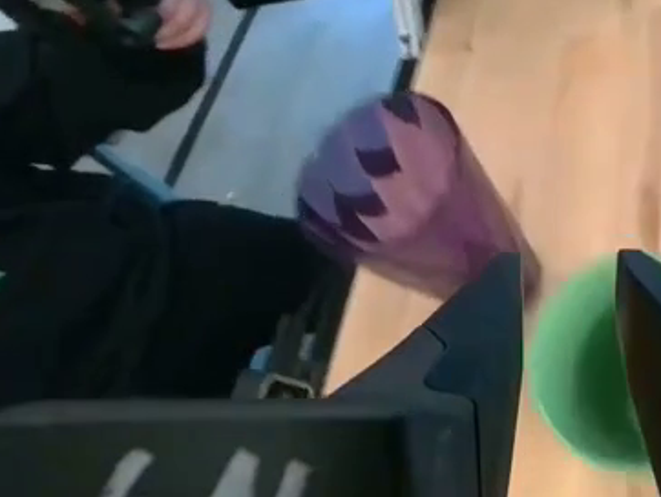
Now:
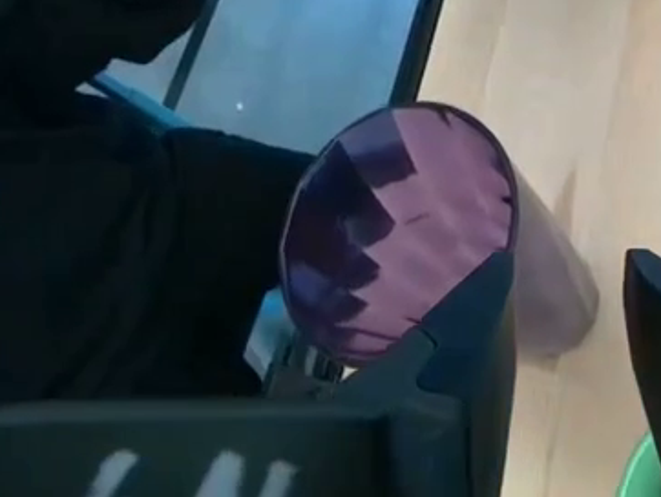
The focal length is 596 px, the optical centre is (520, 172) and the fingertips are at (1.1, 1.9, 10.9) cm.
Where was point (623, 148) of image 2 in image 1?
[559, 158]
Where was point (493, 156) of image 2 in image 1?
[455, 143]
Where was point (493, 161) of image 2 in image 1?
[456, 148]
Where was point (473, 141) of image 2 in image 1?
[441, 130]
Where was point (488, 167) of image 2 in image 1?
[452, 154]
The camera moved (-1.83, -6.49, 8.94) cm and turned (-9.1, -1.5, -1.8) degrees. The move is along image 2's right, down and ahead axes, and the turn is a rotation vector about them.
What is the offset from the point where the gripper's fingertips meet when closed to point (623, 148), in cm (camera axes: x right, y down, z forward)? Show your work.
In image 1: (559, 158)
Lens distortion: small
With the camera's turn undone = (559, 158) rotated by (9.1, 1.5, 1.8) degrees = (577, 64)
Parallax in y = 64 - 148 = -84 px
Pixels from centre = 64 - 172 = -108 px
Depth = (focal length * move down - pixels from centre * move ahead) / parallax = (596 * (-6.49) - (-108) * 8.94) / (-84) = (-3868.04 - (-965.52)) / (-84) = -2902.52 / (-84) = 34.6 cm
Right of the camera = (x - centre x) * depth / focal length = (623 - 520) * 34.6 / 596 = 6.0 cm
Down from the camera = (y - centre y) * depth / focal length = (148 - 172) * 34.6 / 596 = -1.4 cm
Offset = (right, down, depth) - fingertips = (6.0, -1.4, 34.6) - (1.1, 1.9, 10.9) = (4.9, -3.3, 23.7) cm
Between the fingers? no
